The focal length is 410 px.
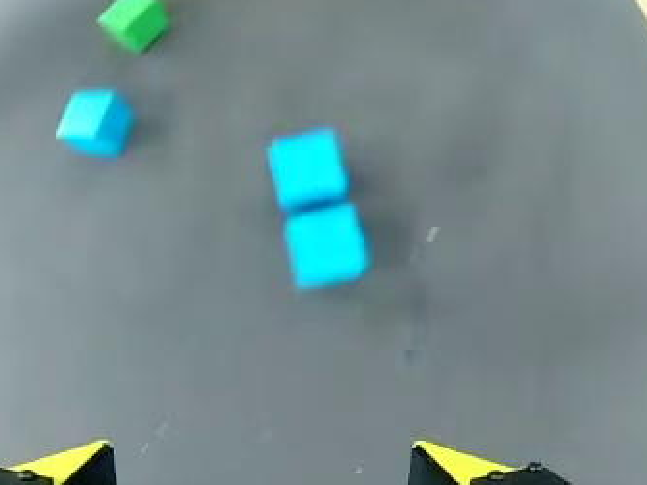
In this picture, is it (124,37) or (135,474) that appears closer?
(135,474)

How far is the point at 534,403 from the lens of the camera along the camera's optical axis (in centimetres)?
19.7

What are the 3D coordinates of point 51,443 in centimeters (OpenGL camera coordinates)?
(-16.9, -12.1, -18.9)

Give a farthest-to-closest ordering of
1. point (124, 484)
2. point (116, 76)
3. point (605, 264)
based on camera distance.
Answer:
point (116, 76)
point (605, 264)
point (124, 484)

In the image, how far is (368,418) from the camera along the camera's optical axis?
0.195 m

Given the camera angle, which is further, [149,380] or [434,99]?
[434,99]

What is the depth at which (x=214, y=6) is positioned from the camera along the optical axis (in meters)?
0.244

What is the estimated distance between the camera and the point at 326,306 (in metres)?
0.206

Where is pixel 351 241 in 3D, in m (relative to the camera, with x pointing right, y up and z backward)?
(0.012, 0.001, -0.182)

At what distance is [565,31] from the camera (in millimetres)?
246

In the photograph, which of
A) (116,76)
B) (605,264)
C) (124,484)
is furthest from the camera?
(116,76)

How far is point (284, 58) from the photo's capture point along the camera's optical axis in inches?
9.24

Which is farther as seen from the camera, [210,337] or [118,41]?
[118,41]

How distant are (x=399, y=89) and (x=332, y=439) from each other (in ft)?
0.662

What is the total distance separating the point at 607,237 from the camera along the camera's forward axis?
216mm

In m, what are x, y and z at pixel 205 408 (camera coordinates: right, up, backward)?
(-0.062, -0.087, -0.195)

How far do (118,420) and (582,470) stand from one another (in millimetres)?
287

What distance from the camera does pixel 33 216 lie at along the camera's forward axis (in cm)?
21.6

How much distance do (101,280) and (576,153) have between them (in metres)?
0.305

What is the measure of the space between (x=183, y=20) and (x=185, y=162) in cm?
11.5

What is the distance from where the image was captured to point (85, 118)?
7.69 inches

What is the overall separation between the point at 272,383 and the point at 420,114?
0.173 m

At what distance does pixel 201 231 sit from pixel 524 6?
0.952 ft
